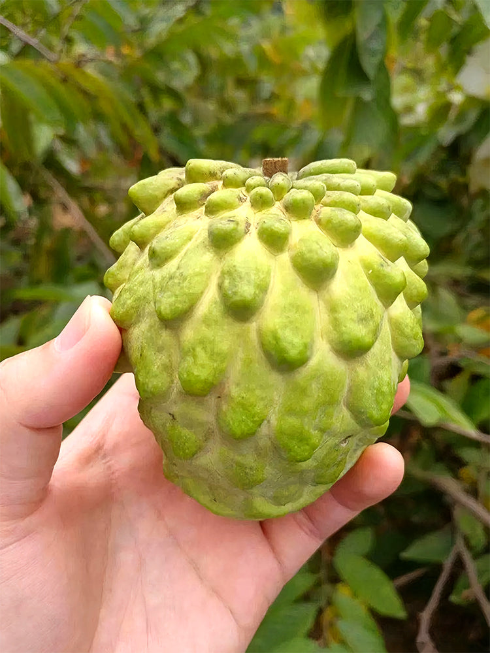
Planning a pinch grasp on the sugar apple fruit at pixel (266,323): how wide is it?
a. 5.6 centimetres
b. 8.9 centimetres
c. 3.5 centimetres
b
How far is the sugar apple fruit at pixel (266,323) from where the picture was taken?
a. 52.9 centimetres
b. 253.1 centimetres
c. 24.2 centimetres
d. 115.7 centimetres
c
